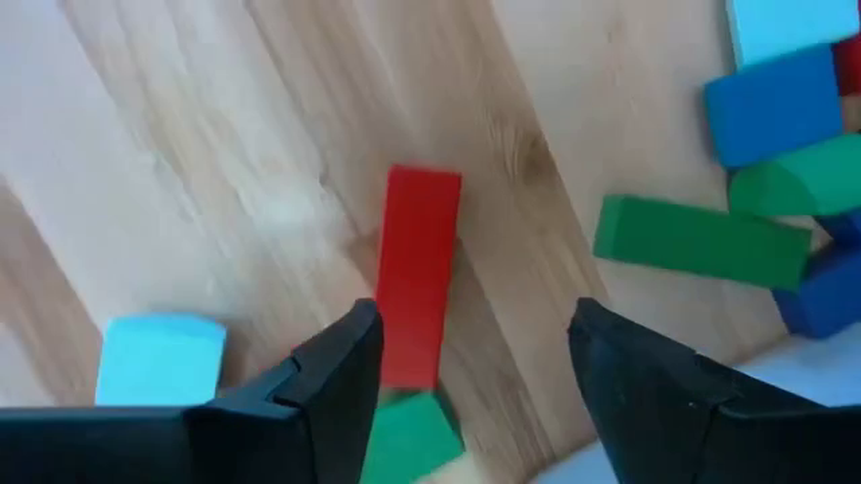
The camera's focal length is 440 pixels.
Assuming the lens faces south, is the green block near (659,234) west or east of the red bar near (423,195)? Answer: west
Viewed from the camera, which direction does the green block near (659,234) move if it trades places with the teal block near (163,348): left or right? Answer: left
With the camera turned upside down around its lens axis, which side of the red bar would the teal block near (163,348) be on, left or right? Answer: right
